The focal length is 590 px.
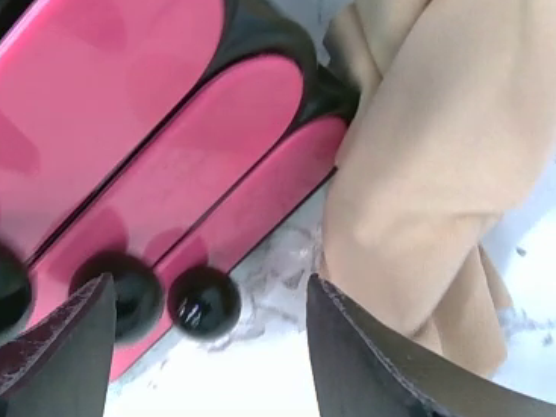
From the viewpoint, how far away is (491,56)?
18.6 cm

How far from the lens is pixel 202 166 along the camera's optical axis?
0.181 m

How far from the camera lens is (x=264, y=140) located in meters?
0.194

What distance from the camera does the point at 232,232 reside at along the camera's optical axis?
230mm

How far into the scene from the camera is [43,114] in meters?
0.122

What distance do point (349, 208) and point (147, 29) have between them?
0.105m

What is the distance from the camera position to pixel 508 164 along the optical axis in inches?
7.73

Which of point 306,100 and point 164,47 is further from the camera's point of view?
point 306,100

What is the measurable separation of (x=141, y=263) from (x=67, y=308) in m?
0.067

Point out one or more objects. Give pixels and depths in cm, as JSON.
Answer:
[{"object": "tan t-shirt", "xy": [447, 73], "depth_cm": 19.2}, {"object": "black knobs", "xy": [202, 300], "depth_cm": 22.8}]

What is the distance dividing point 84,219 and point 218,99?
5.0cm

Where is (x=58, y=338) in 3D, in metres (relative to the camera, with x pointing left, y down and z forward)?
(0.039, 0.023, 0.101)

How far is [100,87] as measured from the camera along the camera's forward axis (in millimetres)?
127

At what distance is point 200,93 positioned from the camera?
0.156 meters

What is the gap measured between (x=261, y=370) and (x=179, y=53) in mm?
167

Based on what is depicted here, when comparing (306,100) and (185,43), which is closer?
(185,43)

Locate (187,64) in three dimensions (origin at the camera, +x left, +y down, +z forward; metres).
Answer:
(0.022, -0.034, 0.140)

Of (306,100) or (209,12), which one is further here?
(306,100)
